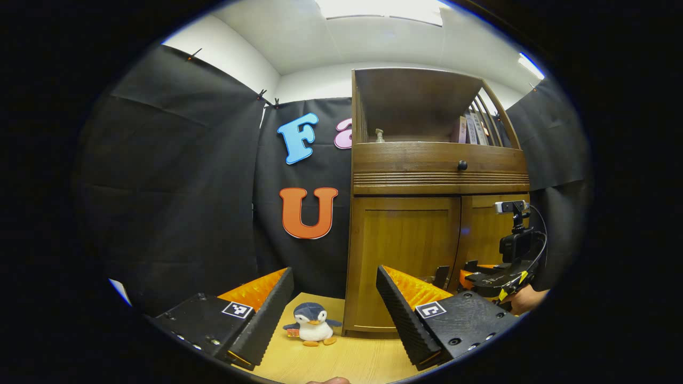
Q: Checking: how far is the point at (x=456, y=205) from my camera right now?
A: 33.3 cm
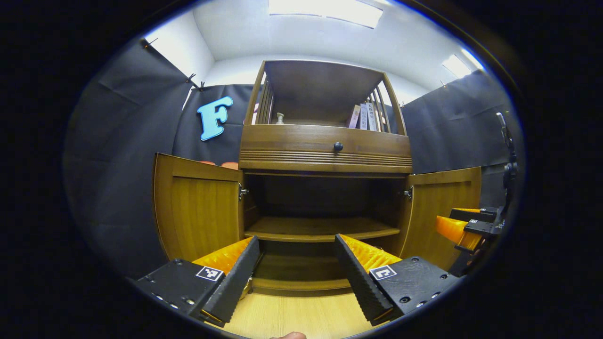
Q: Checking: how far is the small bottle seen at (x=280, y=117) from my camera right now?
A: 72.5 cm
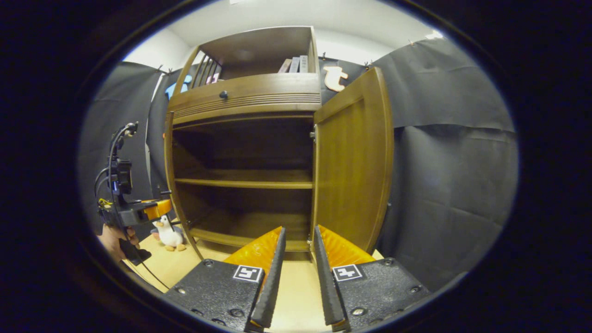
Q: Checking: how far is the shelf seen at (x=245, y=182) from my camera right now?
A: 44.8 cm
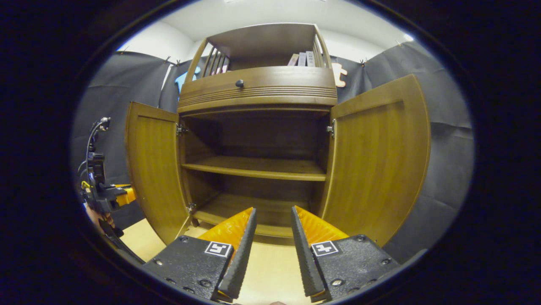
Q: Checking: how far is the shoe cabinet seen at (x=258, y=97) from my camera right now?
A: 35.1 cm
